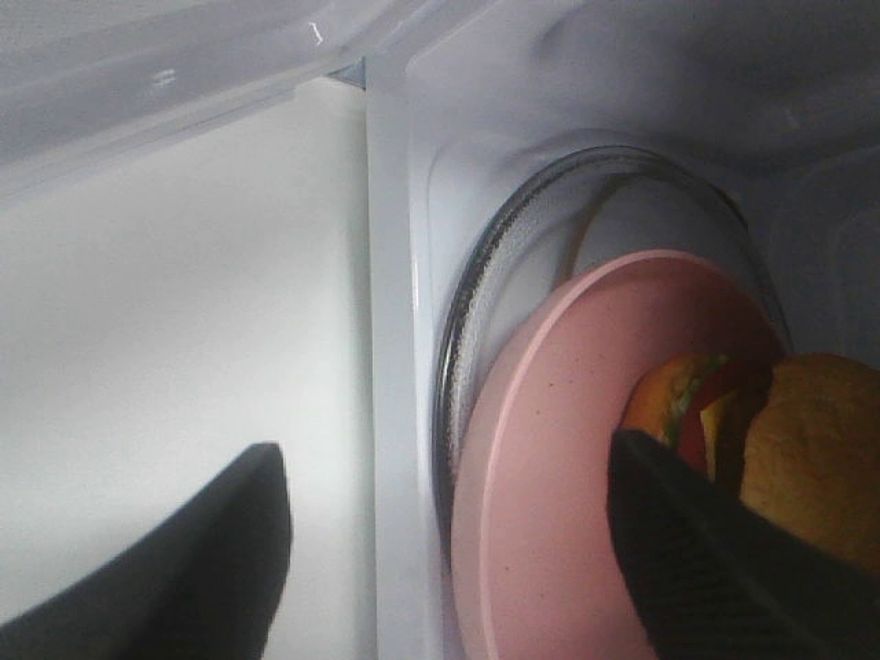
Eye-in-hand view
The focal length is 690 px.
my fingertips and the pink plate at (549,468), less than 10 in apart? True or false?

true

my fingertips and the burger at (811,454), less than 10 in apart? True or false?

true

